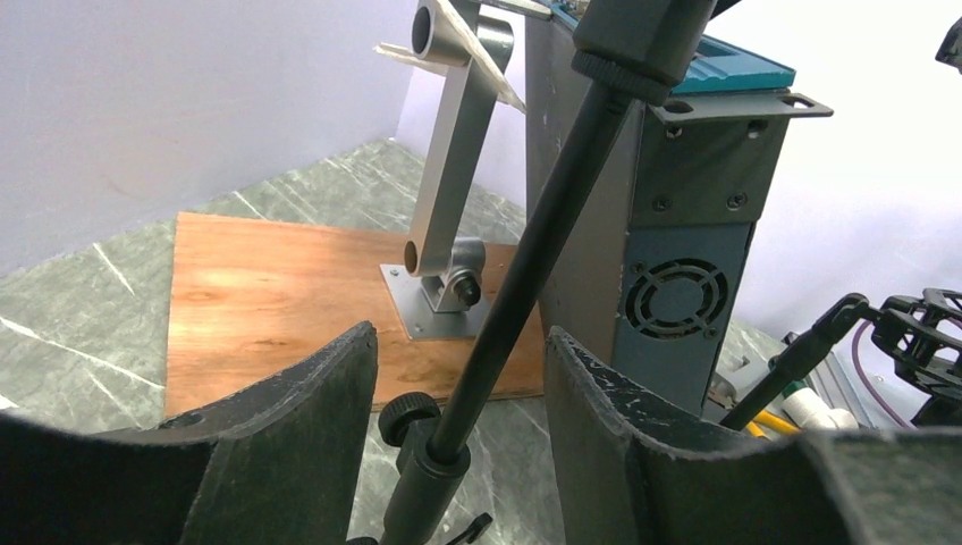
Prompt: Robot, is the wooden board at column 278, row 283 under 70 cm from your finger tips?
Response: yes

